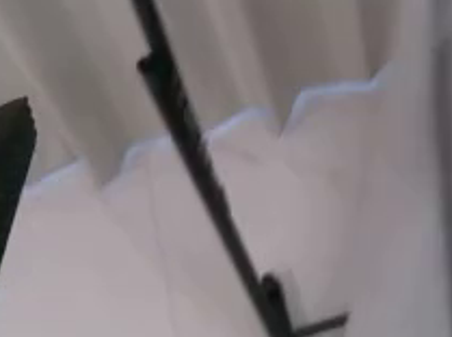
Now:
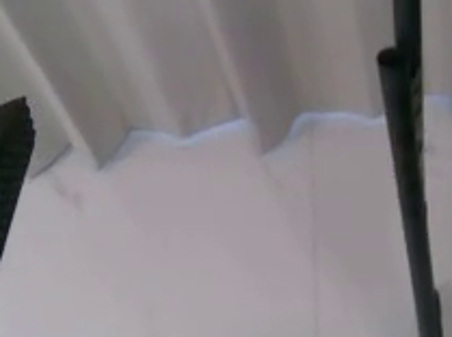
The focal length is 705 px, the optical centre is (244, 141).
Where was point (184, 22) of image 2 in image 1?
[3, 84]
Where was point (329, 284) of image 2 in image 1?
[183, 296]
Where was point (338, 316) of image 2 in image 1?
[195, 322]
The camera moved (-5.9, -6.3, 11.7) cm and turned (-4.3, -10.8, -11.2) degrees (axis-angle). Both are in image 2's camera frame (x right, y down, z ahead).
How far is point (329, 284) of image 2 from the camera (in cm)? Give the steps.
In image 1: (183, 296)
Lens distortion: small
Corrected for the turn = (183, 296) rotated by (4.3, 10.8, 11.2) degrees = (292, 240)
Shift in y = 240 - 284 = -44 px
Pixels from centre = 240 - 141 = 99 px
Depth = (focal length * move down - pixels from centre * move ahead) / shift = (705 * (-6.3) - 99 * 11.7) / (-44) = (-4441.5 - 1158.3) / (-44) = -5599.8 / (-44) = 127.3 cm
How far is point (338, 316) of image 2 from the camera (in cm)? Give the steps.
In image 1: (195, 322)
Lens distortion: small
Corrected for the turn = (195, 322) rotated by (4.3, 10.8, 11.2) degrees = (299, 267)
Shift in y = 267 - 316 = -49 px
Pixels from centre = 267 - 141 = 126 px
Depth = (focal length * move down - pixels from centre * move ahead) / shift = (705 * (-6.3) - 126 * 11.7) / (-49) = (-4441.5 - 1474.2) / (-49) = -5915.7 / (-49) = 120.7 cm
